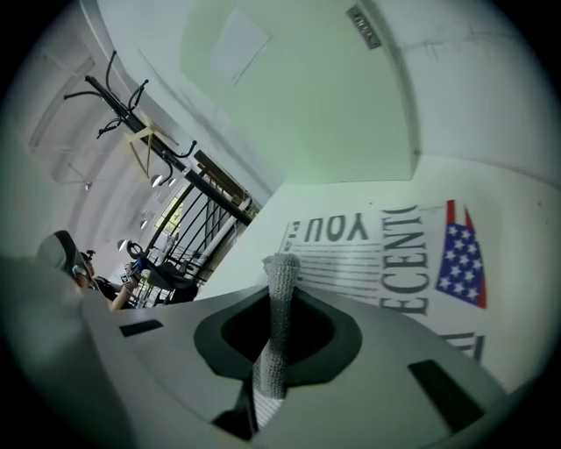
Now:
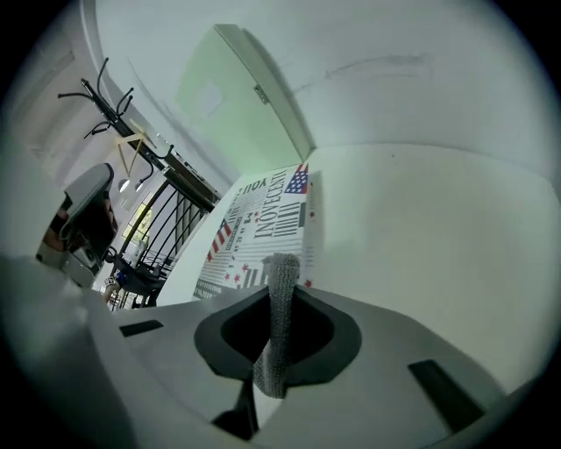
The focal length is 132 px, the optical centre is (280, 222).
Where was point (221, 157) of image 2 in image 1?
[254, 155]
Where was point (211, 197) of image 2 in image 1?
[242, 195]
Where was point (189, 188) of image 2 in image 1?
[214, 192]
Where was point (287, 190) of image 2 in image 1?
[446, 282]
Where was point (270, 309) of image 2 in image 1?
on the gripper
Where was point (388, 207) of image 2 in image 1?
out of view
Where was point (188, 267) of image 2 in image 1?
hidden
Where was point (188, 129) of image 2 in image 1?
[213, 120]
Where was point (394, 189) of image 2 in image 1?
out of view
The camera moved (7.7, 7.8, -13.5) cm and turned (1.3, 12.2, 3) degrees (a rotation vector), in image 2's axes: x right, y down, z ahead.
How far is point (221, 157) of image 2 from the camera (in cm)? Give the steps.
Match in image 1: (254, 155)
Lens distortion: too large to triangulate
Depth ≈ 58.7 cm
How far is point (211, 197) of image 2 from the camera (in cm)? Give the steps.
Match in image 1: (242, 195)
Lens distortion: small
Without the rotation = (242, 195) rotated by (-1.3, -12.2, -3) degrees = (208, 199)
Parallax in x = 208 - 211 = -3 px, too small to triangulate
Depth ≈ 280.0 cm
